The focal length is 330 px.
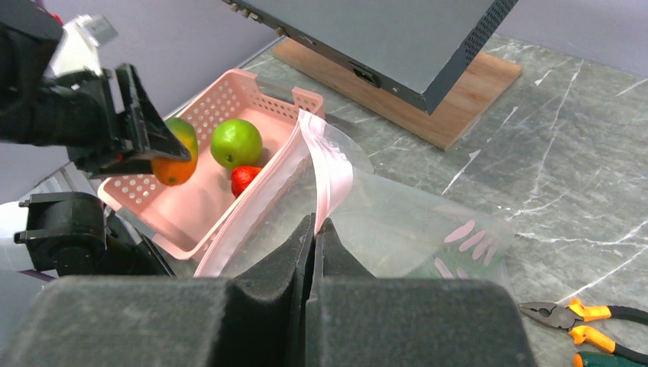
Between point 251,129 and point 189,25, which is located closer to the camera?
point 251,129

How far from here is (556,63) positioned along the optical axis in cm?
56.6

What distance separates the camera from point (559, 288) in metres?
0.369

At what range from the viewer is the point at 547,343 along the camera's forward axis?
340 millimetres

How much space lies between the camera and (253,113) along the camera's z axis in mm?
617

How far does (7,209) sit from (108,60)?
347mm

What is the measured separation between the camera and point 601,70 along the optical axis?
0.539 metres

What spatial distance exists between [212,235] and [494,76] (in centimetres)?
51.6

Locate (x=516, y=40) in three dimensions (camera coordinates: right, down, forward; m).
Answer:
(0.351, -0.264, 0.616)

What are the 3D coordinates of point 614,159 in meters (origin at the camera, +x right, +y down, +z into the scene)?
(0.388, -0.031, 0.447)

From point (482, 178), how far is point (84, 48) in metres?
0.496

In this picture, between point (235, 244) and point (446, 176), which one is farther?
point (446, 176)

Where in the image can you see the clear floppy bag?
[405, 222]

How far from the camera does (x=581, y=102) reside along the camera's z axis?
0.510 meters

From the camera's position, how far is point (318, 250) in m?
0.101

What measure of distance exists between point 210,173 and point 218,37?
13.39 inches

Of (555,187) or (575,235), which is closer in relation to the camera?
(575,235)

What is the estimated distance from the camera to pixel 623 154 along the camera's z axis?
44.8cm
